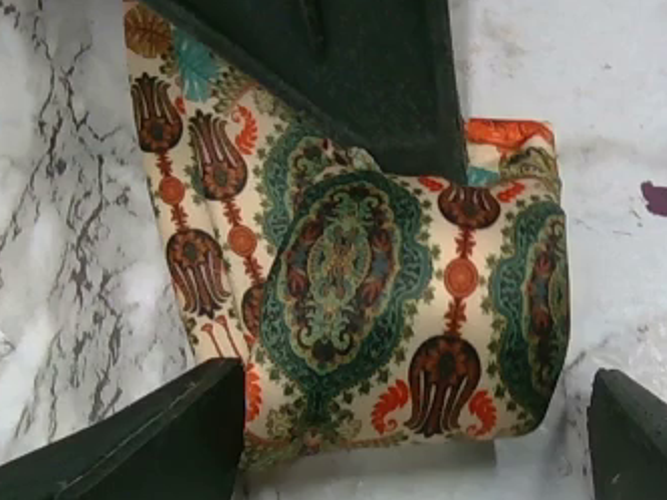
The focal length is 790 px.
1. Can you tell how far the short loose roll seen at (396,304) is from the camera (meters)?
0.131 meters.
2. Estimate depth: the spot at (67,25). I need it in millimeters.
195 millimeters.
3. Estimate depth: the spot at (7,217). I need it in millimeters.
178 millimeters.
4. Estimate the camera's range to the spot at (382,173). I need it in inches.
5.7 inches.
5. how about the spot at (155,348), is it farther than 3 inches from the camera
Yes.
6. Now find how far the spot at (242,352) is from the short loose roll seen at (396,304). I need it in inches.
1.3 inches.
